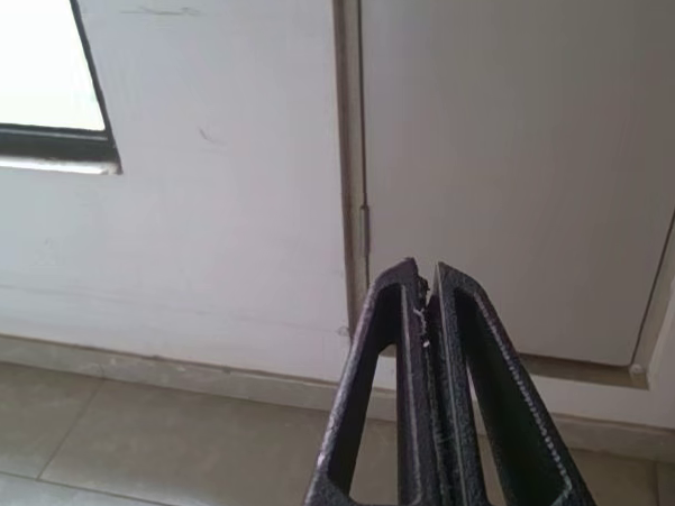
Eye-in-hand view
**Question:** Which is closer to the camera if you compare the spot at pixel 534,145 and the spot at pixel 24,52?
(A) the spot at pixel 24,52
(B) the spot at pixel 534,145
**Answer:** (B)

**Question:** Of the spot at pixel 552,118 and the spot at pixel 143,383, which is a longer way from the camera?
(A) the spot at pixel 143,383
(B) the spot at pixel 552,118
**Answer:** (A)

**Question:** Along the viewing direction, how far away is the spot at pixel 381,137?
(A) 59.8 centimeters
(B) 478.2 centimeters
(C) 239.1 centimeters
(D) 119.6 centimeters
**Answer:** (D)

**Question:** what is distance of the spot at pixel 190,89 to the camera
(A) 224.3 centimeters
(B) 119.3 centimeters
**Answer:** (B)

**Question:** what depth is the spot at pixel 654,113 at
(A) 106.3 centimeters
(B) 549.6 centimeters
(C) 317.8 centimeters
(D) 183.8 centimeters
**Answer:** (A)

